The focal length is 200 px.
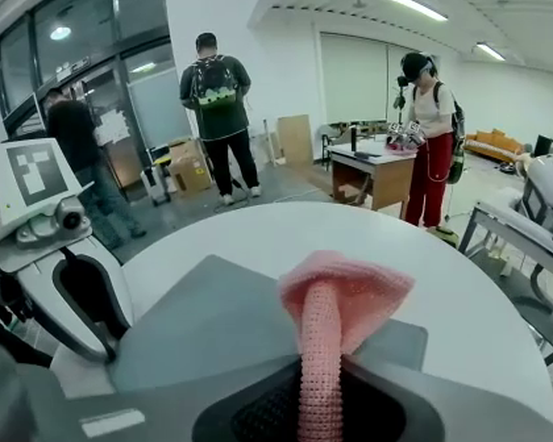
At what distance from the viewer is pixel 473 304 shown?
0.112 metres

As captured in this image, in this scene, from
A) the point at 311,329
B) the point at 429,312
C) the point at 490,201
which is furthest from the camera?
the point at 490,201

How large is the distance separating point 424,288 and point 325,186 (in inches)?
104.54

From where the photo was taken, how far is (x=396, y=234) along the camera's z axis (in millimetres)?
218

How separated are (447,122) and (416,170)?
1.588 feet

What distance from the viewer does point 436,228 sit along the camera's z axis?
1.108m

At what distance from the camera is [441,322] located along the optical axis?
11.1 centimetres

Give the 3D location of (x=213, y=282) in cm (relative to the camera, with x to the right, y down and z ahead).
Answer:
(-6.1, 5.7, 18.7)

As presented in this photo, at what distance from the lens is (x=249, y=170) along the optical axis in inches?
91.88

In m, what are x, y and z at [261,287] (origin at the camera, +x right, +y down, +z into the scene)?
(-0.014, 0.057, 0.167)

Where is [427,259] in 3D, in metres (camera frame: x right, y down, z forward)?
(0.160, 0.037, 0.172)

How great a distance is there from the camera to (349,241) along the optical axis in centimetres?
22.8

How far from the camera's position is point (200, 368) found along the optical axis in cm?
11.6

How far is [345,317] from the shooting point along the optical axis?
3.69 inches

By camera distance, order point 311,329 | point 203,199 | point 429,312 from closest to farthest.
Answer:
point 311,329, point 429,312, point 203,199

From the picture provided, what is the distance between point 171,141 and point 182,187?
1.203m

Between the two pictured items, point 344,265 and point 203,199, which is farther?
point 203,199

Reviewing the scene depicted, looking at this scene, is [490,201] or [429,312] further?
[490,201]

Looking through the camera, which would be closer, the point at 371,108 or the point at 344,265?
the point at 344,265

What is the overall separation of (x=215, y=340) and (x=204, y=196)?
2.942 metres

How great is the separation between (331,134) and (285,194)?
2215mm

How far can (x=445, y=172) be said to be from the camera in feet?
4.295

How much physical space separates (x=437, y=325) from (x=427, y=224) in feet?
6.801
